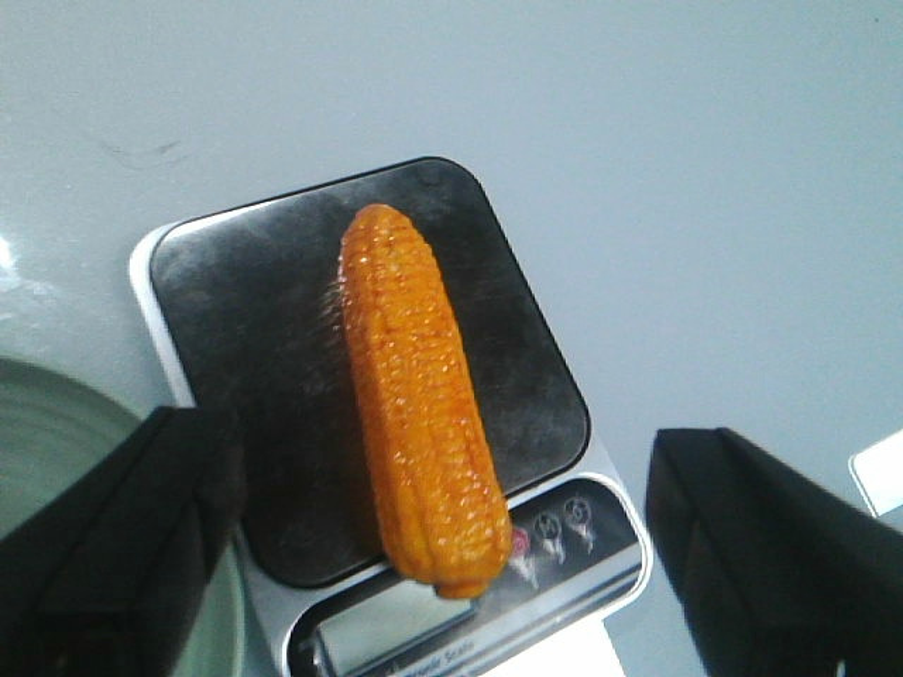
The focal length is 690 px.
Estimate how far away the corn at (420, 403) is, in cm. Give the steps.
Real span ≈ 12.8 cm
Endpoints: (380, 204), (459, 597)
Apparent span = √((459 − 380)² + (597 − 204)²) = 401 px
Distance = focal length × real span / apparent span = 690 × 12.8 / 401 = 22.0 cm
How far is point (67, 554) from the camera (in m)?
0.076
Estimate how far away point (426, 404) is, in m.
0.212
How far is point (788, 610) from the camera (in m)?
0.073
